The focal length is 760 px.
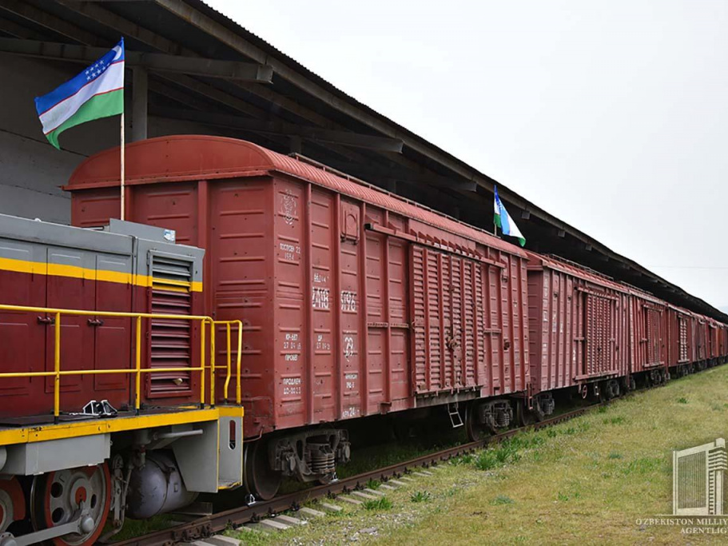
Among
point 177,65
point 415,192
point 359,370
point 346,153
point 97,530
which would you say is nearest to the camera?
point 97,530

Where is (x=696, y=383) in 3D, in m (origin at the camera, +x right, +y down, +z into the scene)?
(15.27, 5.06, 34.63)

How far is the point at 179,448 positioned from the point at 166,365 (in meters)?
0.92

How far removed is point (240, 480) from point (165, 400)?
3.84ft

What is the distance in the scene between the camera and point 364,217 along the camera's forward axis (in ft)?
35.3

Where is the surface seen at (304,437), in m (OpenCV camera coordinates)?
(-0.76, 2.10, 9.69)

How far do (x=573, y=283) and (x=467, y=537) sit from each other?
14.4 meters

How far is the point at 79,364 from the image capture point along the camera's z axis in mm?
7115

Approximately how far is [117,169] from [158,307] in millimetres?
2215

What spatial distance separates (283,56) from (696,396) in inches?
771

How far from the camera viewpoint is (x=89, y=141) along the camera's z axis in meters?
14.3

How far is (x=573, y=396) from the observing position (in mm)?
26991

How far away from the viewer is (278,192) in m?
8.85

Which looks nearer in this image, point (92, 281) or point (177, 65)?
point (92, 281)

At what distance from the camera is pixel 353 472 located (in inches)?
484

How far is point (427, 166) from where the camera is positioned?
70.9 ft

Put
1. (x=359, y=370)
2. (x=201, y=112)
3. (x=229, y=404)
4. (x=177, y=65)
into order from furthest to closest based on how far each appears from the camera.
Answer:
(x=201, y=112), (x=177, y=65), (x=359, y=370), (x=229, y=404)

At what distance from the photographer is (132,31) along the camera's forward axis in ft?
41.0

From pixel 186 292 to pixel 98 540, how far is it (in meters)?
2.66

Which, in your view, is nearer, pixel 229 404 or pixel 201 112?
pixel 229 404

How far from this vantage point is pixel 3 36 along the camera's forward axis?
1313 centimetres

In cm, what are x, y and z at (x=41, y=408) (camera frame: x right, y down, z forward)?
(-285, 119, 677)

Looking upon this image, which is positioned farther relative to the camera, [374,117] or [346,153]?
[346,153]
